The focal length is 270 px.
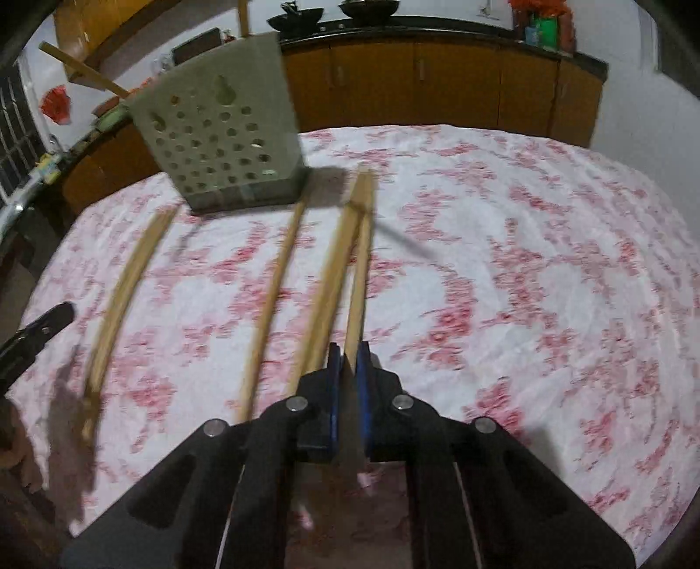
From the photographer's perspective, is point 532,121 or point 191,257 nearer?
point 191,257

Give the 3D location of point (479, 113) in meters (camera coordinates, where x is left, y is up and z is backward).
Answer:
(-0.675, 0.885, -1.050)

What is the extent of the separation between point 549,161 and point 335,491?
0.374 metres

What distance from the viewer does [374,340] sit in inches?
5.38

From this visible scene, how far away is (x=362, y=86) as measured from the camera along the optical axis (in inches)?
40.46

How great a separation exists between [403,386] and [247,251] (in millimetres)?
143

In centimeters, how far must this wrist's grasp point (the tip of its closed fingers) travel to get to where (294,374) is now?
3.0

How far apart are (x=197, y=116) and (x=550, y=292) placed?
0.900 ft

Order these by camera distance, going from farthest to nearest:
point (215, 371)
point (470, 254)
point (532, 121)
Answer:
point (532, 121), point (470, 254), point (215, 371)

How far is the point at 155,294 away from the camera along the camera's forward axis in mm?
179

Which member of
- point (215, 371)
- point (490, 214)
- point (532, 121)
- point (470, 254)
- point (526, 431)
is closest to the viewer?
point (526, 431)

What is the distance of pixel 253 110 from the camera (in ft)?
0.491

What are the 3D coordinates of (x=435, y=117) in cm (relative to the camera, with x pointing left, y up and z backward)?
(-44.5, 85.5, -112.0)

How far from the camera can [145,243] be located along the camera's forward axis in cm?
22.7

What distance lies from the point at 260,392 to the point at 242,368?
1.8 cm

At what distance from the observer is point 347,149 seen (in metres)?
0.264

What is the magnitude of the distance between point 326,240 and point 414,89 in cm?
127.6

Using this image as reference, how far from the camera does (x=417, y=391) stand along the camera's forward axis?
118 mm

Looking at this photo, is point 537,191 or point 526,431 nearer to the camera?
point 526,431

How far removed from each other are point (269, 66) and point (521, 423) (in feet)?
0.851

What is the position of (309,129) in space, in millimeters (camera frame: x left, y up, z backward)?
(200, 818, -1234)

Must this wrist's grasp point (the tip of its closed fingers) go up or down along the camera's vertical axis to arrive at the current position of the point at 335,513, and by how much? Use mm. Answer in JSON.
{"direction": "down", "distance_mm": 65}

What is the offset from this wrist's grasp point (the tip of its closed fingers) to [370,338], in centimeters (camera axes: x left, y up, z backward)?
(-1.1, 0.9, -0.8)

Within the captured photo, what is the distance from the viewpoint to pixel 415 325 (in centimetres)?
13.8

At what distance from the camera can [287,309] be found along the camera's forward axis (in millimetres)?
155

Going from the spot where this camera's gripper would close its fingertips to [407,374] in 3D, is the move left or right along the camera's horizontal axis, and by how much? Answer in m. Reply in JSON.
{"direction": "right", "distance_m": 0.028}

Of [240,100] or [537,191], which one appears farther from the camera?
[537,191]
